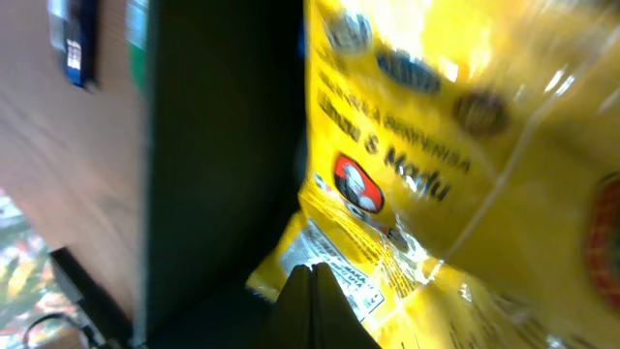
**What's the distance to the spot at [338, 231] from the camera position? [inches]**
4.5 inches.

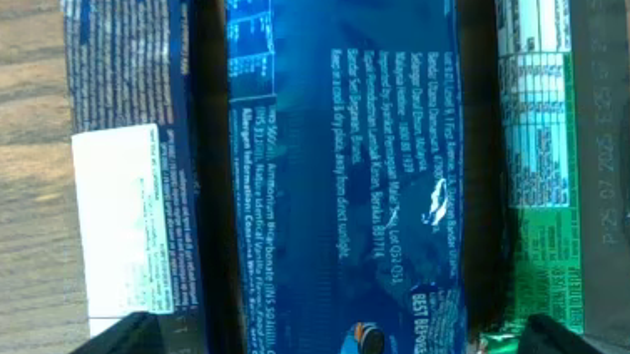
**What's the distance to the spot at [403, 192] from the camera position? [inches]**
3.9 inches.

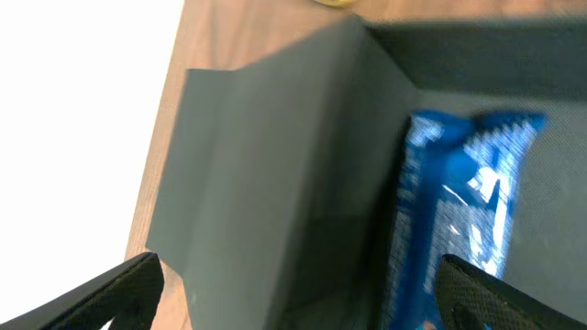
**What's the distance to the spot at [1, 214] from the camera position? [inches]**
11.2 inches.

